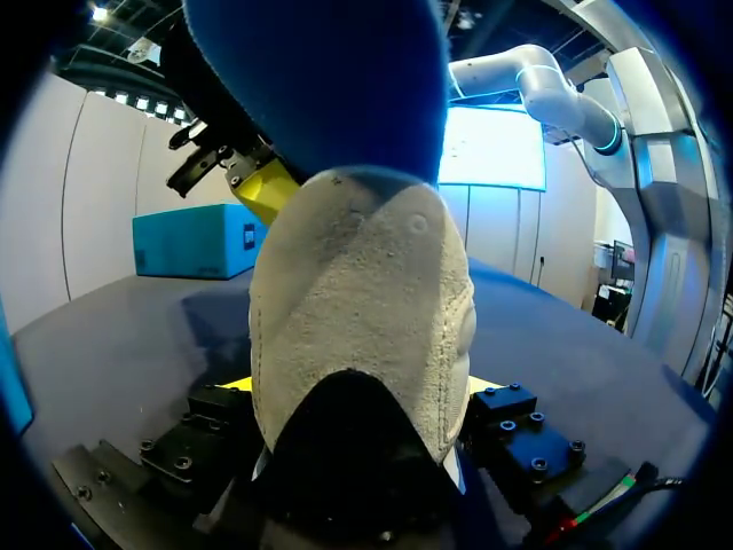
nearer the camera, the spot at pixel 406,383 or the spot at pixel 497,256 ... The spot at pixel 406,383
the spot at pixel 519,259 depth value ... 2.08 meters
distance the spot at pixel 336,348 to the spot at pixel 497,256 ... 2.42 meters
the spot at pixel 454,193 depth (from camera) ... 2.03 meters
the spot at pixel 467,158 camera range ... 1.48 meters
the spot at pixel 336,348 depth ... 0.06 meters
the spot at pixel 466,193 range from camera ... 2.00 meters
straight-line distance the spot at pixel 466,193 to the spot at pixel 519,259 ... 0.86 meters
